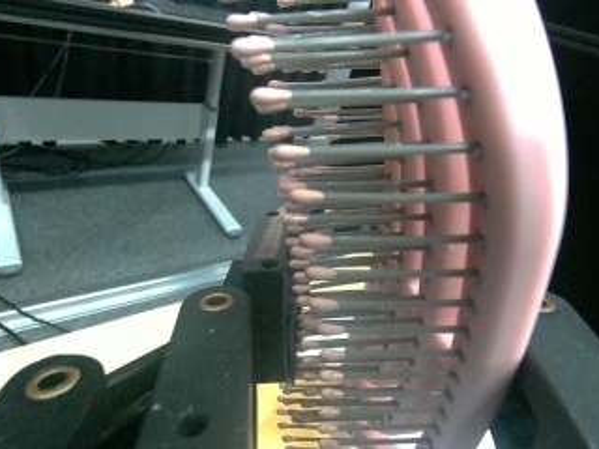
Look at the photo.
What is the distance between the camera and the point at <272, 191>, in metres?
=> 2.024 m.
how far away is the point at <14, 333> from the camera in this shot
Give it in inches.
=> 41.9 in.
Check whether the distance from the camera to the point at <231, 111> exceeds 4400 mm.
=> No.
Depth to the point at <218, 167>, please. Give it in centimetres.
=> 209.5 cm.
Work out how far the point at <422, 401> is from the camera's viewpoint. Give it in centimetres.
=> 7.7 cm.
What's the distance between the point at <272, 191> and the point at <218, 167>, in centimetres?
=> 31.8 cm.
